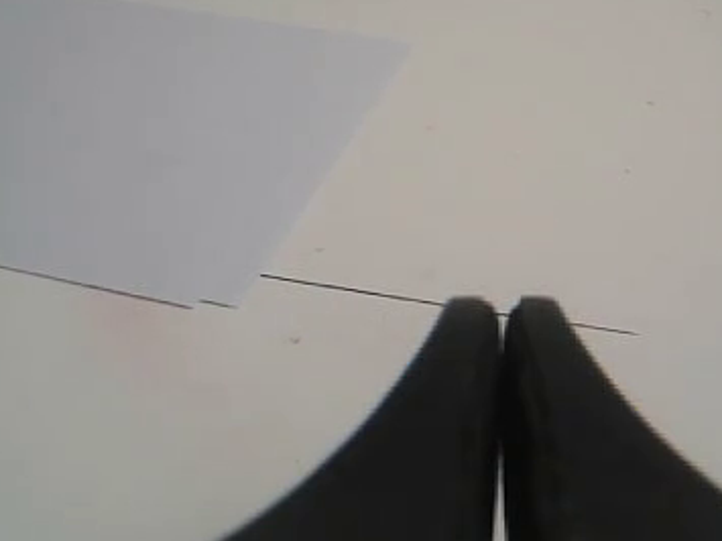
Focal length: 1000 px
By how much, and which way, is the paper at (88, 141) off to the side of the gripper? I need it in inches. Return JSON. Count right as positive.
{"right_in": -7.1}
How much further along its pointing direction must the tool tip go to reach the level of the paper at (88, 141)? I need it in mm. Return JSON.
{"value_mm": 332}
